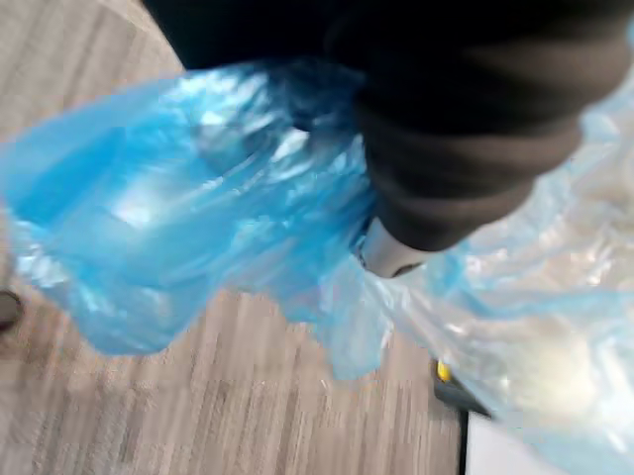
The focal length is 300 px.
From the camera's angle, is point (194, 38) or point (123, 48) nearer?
point (194, 38)

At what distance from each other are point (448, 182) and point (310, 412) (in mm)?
970

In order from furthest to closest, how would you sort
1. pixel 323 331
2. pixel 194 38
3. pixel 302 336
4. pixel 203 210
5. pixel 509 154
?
pixel 302 336
pixel 323 331
pixel 203 210
pixel 194 38
pixel 509 154

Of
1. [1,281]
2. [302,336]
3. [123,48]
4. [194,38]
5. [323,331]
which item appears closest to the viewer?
[194,38]

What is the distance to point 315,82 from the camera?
7.4cm

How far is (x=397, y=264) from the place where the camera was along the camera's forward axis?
10.4 cm

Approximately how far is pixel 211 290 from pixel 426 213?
0.300ft

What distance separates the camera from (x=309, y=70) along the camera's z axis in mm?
72

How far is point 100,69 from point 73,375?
1.763ft

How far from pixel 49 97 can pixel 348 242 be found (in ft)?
2.12

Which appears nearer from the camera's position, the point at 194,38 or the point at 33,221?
the point at 194,38

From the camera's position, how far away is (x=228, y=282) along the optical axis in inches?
4.81

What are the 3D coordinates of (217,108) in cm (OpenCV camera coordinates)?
(-2.9, -3.7, 8.2)

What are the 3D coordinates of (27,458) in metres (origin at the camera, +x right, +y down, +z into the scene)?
(-0.459, 0.326, 0.448)

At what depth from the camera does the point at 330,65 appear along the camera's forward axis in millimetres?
71

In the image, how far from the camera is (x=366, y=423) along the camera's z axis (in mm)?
1083

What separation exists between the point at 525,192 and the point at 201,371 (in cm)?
72.0

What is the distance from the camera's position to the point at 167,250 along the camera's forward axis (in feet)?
0.32

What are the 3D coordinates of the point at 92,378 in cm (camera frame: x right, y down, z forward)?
(-39.9, 22.6, 51.4)

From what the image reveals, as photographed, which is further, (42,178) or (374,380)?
(374,380)

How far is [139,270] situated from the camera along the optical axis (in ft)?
0.34

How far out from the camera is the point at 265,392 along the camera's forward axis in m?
0.77

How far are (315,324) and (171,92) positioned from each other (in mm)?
114
